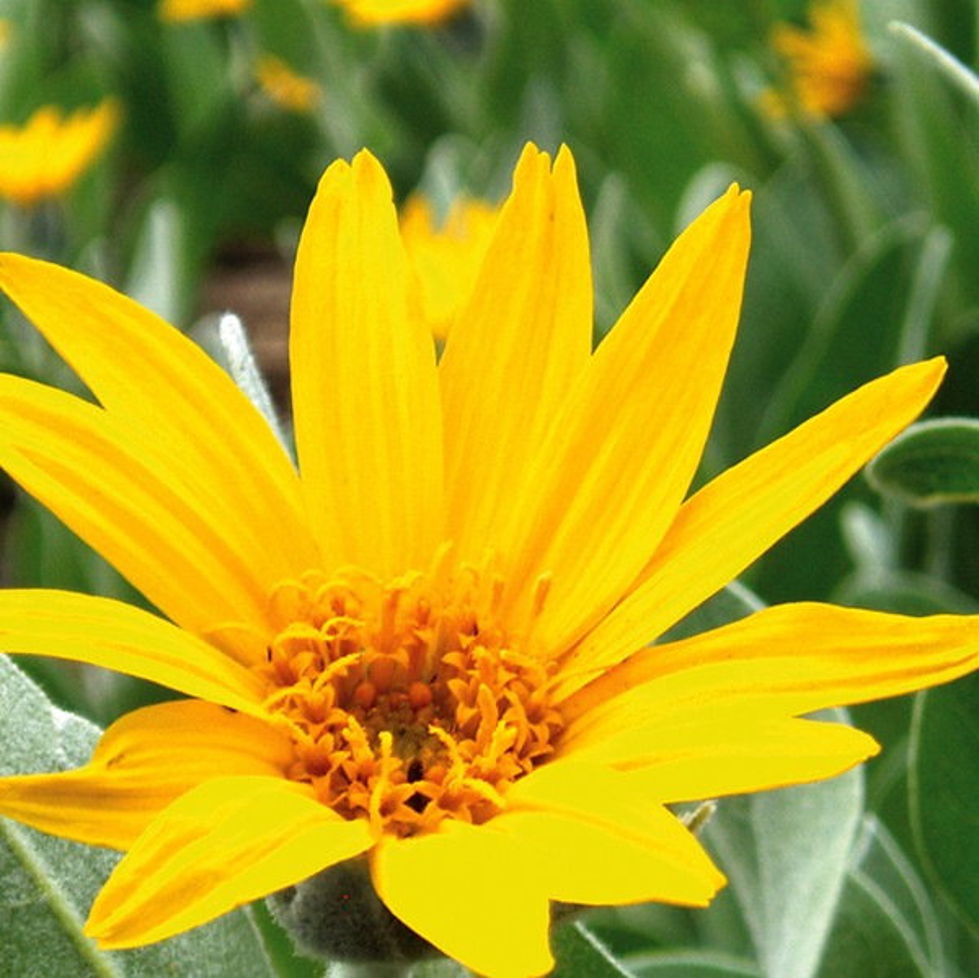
Measure the width of the flower center disc from the image.
[A] 0.6 centimetres
[B] 4.0 centimetres
[C] 2.2 centimetres
[D] 1.2 centimetres
-> [C] 2.2 centimetres
